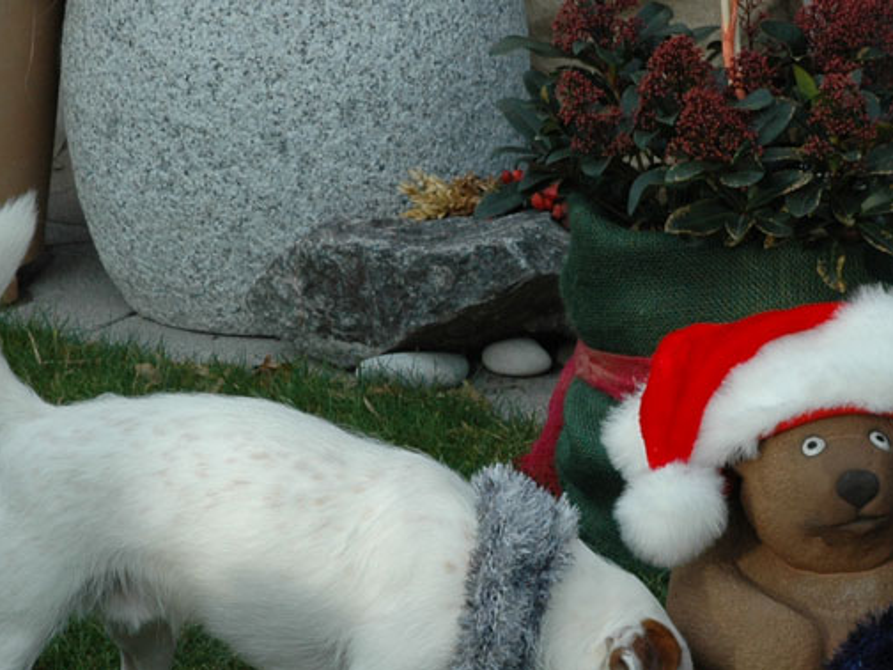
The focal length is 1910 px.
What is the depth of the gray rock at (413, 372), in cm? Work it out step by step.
Edge pixels: (357, 367), (469, 371)
Actual size: about 39.4 cm
Size in the image = sqrt((469 - 357)^2 + (371 - 367)^2) = 112 px
Distance = focal length * actual size / size in the image = 1910 * 39.4 / 112 = 671.9 cm
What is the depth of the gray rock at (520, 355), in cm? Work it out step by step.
Edge pixels: (481, 359), (552, 359)
Actual size: about 25.5 cm
Size in the image = 552 - 481 = 71 px
Distance = focal length * actual size / size in the image = 1910 * 25.5 / 71 = 686.0 cm
